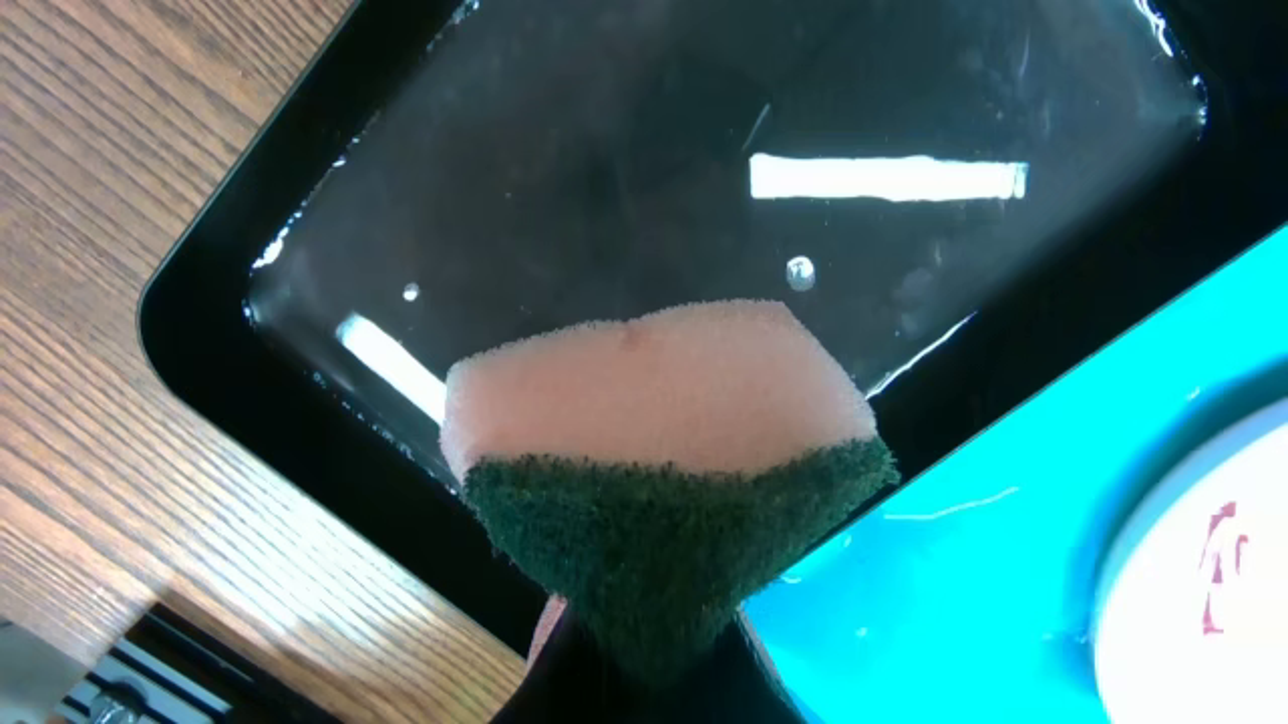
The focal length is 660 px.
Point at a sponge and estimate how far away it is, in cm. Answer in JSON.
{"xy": [665, 451], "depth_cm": 6.8}
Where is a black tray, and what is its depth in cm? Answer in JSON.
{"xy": [1174, 230], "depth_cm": 17.6}
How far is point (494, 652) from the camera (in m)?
0.276
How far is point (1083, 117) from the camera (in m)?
0.183
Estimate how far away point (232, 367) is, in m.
0.201
